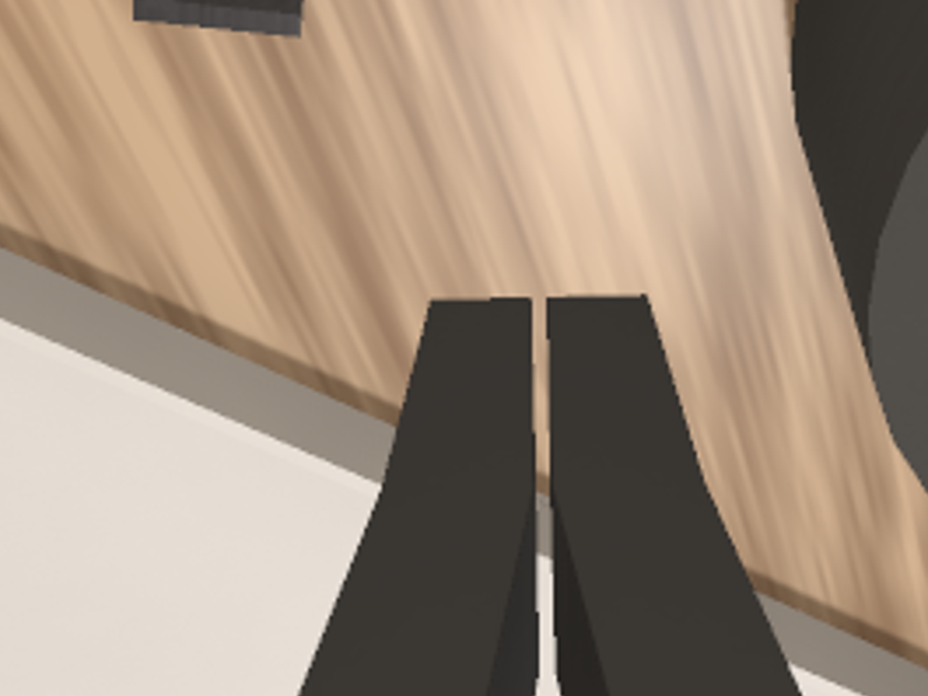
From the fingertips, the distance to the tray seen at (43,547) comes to 6.5 in.
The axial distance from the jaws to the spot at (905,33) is 2.3 in.
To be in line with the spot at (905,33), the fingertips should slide 1.5 in to the right.
